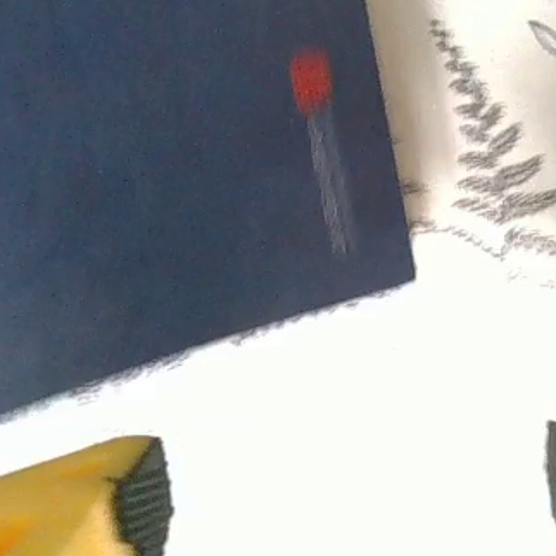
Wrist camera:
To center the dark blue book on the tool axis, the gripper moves 36 millimeters left and 41 millimeters up.
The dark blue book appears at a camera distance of 89 millimeters.
